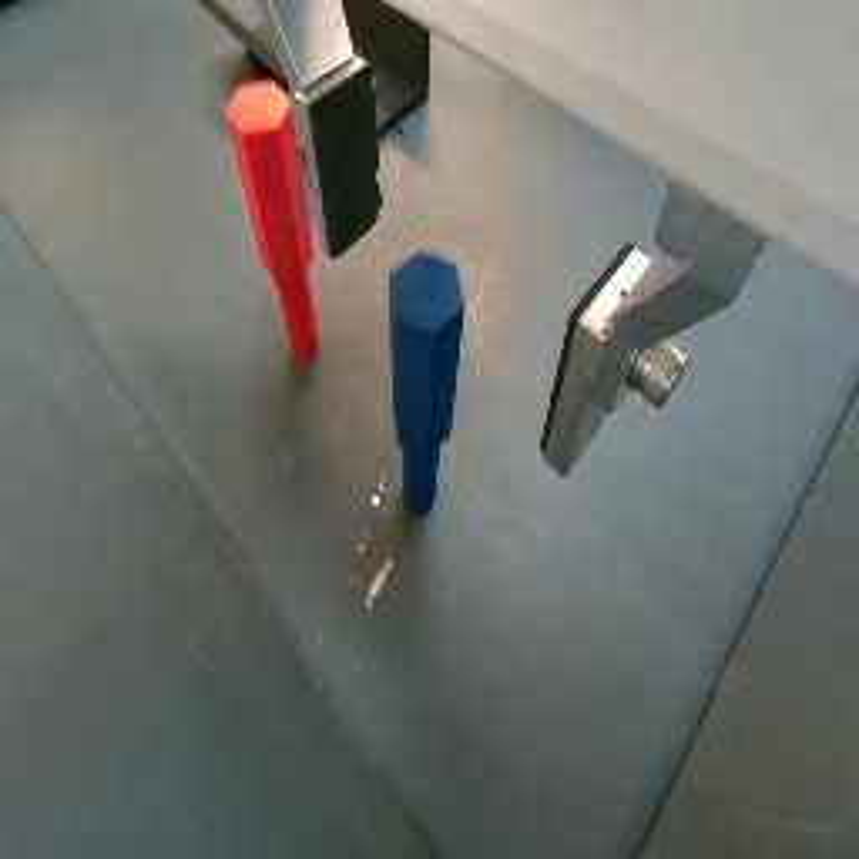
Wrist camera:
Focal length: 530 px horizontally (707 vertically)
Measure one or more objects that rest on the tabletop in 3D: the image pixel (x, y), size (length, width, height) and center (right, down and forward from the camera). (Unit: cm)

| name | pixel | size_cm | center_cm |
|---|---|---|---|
| blue hexagonal peg | [424, 293] | [2.0, 2.0, 10.1] | [-0.3, -0.3, 18.9] |

